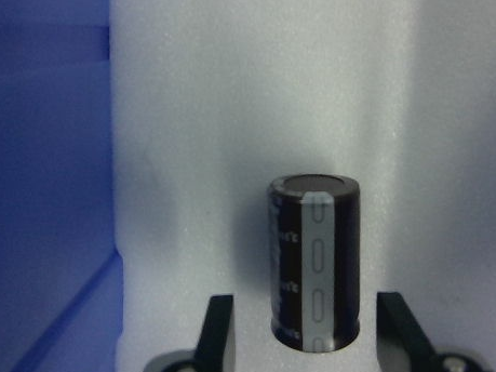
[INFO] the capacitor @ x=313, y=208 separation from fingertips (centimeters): 3.7
